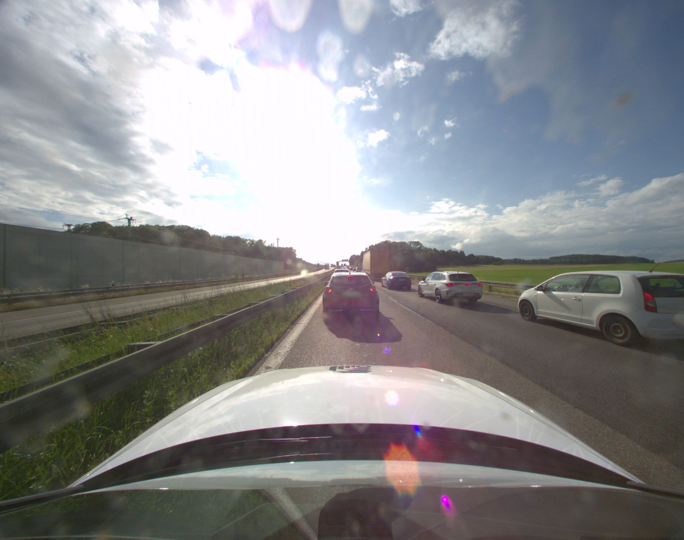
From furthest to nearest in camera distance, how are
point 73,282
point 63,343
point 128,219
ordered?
point 128,219 > point 73,282 > point 63,343

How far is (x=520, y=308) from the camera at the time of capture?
7.78m

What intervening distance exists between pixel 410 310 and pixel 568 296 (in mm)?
4432

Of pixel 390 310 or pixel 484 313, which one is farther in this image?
pixel 390 310

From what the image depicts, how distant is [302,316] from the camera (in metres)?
8.58

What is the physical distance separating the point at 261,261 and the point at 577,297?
79.5m

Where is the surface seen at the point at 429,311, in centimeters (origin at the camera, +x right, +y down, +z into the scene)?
(293, 152, 911)

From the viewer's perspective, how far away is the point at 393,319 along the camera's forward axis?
7.81 m

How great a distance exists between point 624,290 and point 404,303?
22.8 feet

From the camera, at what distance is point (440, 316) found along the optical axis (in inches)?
320

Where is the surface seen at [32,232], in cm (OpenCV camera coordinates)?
(-2526, -289, 2058)

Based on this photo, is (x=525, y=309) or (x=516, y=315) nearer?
(x=525, y=309)

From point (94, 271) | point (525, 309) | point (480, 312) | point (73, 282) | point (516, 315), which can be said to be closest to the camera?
point (525, 309)

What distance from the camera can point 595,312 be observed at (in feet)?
18.0

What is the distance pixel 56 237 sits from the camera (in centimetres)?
2232

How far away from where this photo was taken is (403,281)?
1934cm

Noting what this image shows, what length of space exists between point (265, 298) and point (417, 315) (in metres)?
5.04

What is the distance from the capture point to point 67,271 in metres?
23.1

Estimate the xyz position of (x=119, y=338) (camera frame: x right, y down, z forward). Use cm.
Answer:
(-360, 110, 405)

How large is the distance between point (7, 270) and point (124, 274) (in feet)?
33.4

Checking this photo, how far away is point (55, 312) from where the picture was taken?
13018 mm

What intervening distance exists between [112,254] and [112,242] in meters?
1.27

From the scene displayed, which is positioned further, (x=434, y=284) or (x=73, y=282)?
(x=73, y=282)
